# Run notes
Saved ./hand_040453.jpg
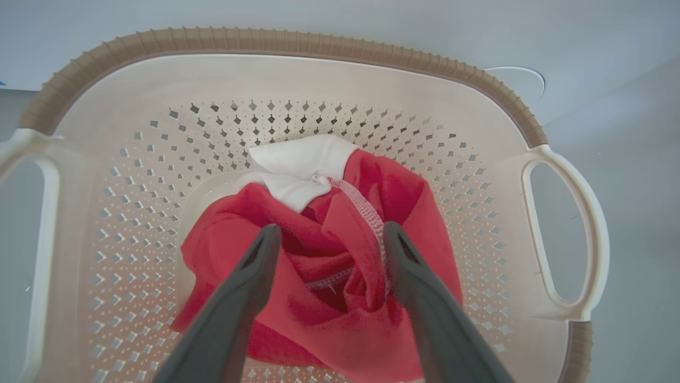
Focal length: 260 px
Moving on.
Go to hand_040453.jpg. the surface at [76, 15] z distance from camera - 15.4 centimeters
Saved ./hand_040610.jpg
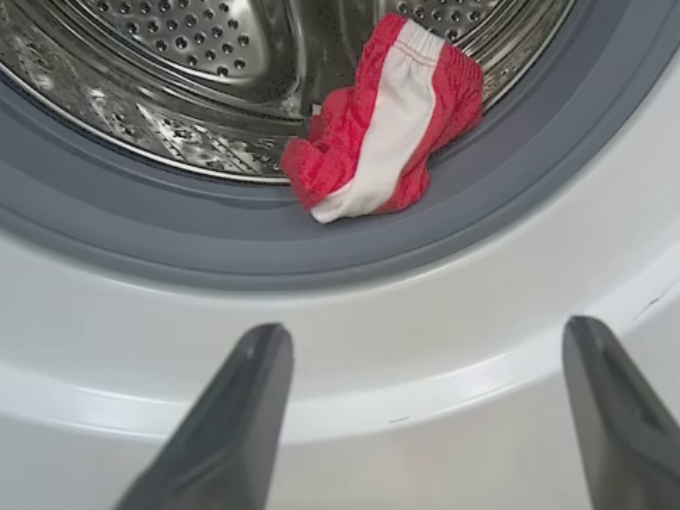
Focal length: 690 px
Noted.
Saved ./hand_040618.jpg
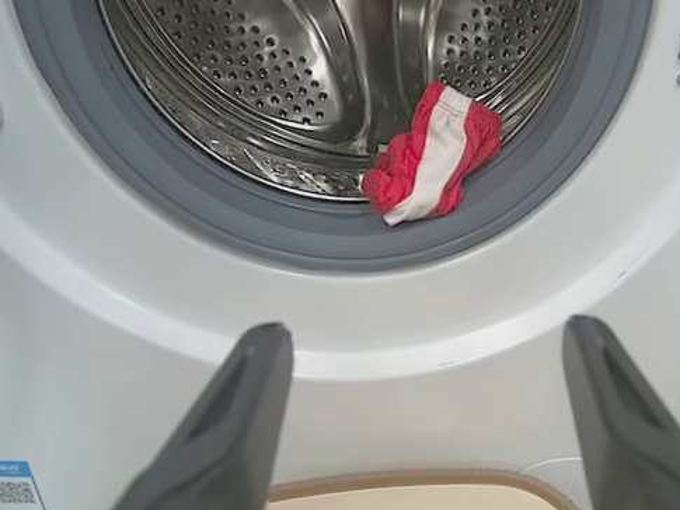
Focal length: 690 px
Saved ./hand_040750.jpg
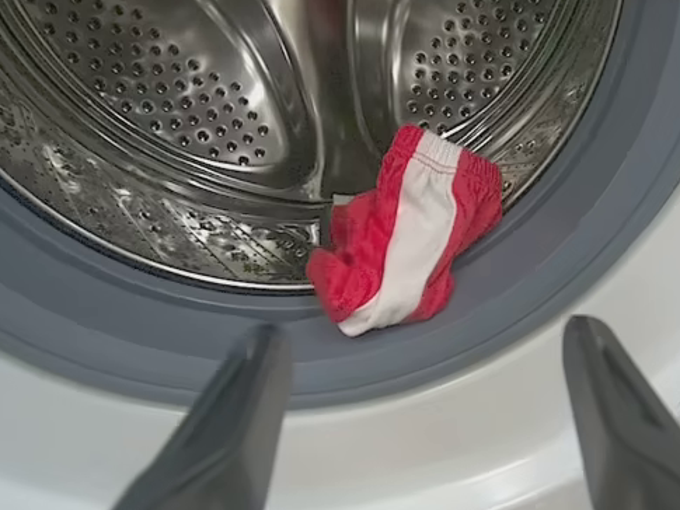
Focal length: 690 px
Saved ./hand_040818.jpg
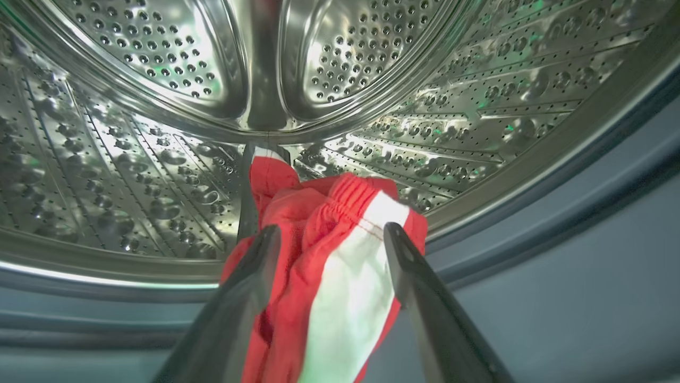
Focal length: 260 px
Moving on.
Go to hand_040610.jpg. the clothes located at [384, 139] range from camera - 31.4 centimeters
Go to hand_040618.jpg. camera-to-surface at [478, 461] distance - 52.1 centimeters
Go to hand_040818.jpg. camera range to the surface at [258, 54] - 30.5 centimeters
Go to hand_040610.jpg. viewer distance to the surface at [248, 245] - 29.9 centimeters
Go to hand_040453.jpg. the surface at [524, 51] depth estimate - 20.9 centimeters
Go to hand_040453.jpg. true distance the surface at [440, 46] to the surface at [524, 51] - 7.5 centimeters
